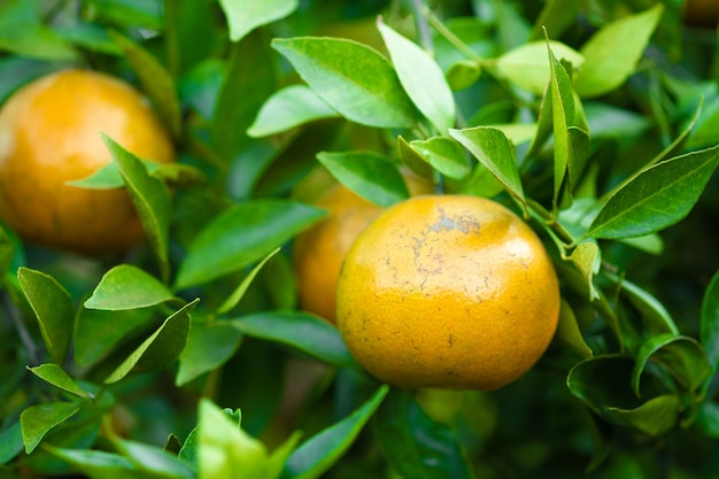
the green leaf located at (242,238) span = 6 cm.
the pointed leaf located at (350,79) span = 5 cm.
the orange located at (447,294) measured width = 7 cm.
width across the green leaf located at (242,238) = 2 cm.
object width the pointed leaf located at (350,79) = 2 cm.
